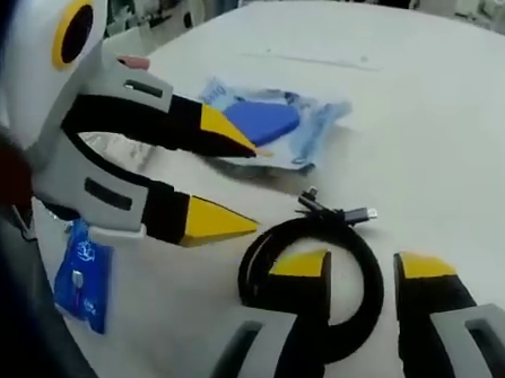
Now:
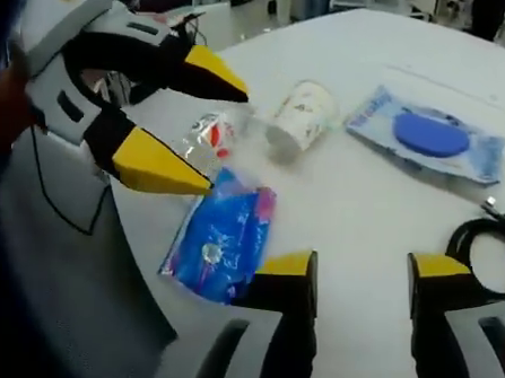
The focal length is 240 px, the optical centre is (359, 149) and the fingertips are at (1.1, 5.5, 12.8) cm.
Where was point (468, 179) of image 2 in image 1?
[279, 169]
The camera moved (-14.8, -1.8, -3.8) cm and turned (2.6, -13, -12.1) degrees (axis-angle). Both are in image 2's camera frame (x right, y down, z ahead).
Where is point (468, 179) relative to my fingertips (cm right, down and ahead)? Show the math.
Match in image 1: (279, 169)
Lens distortion: too large to triangulate
Depth by eye ≈ 24.4 cm
Right of the camera ≈ 12.0 cm
Down from the camera ≈ 3.4 cm
From the fingertips = (right, down, depth) − fingertips = (12.0, 3.4, 24.4) − (1.1, 5.5, 12.8) = (10.9, -2.1, 11.6) cm
Between the fingers? no
